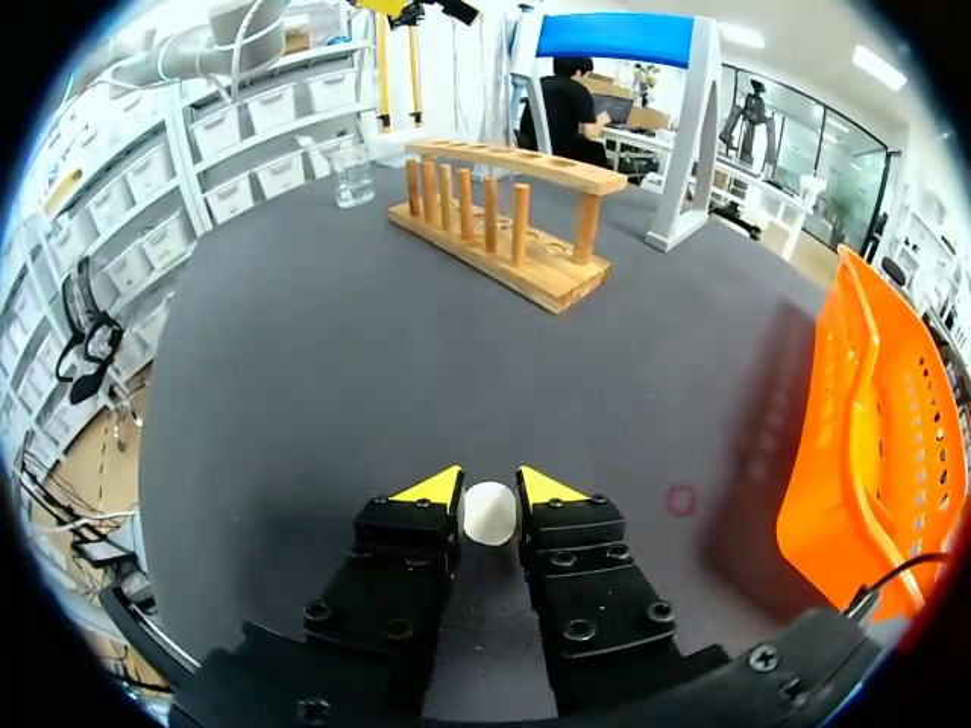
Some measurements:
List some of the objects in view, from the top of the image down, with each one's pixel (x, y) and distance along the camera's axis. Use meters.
- white storage bin: [319, 155], 1.345 m
- white storage bin: [278, 176], 1.230 m
- wooden test tube rack: [556, 275], 0.215 m

